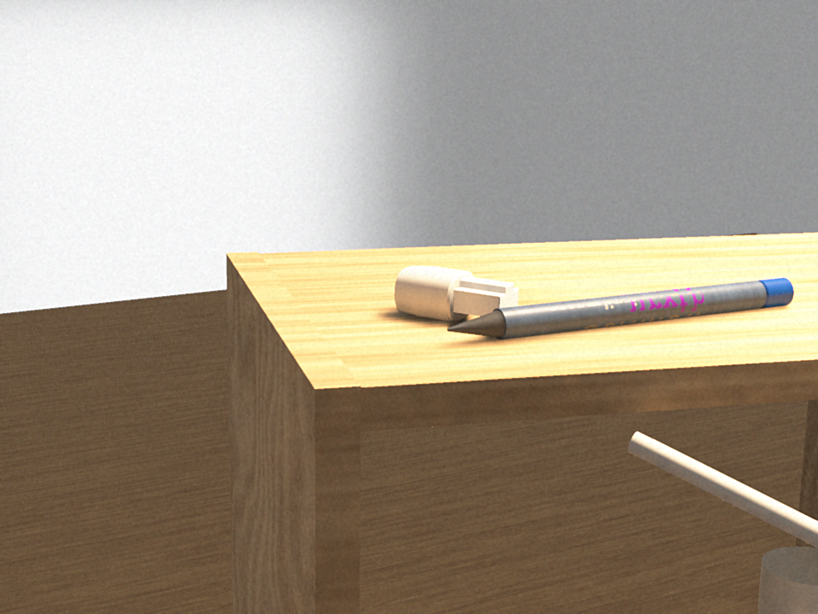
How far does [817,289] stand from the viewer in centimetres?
44.3

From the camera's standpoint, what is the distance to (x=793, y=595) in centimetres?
42.2

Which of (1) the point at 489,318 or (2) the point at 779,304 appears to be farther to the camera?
(2) the point at 779,304

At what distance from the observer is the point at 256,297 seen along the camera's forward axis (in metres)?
0.42

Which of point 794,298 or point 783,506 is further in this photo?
point 794,298

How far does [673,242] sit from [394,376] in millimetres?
211

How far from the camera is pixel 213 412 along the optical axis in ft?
12.44

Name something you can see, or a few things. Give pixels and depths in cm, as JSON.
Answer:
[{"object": "pen", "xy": [628, 309], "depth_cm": 38.9}]

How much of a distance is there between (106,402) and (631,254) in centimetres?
351.0

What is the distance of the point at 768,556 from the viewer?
0.44 metres

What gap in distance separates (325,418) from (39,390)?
379.2 cm

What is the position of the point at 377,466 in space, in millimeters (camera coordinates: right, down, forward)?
(-77, 394, 3394)

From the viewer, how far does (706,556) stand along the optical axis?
9.483 feet

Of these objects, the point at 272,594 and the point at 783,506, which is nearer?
the point at 783,506

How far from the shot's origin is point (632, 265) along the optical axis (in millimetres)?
476

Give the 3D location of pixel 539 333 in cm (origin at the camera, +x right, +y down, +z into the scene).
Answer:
(3.6, 0.7, 37.8)

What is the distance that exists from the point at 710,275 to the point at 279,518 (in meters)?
0.17

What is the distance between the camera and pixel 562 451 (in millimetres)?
3517
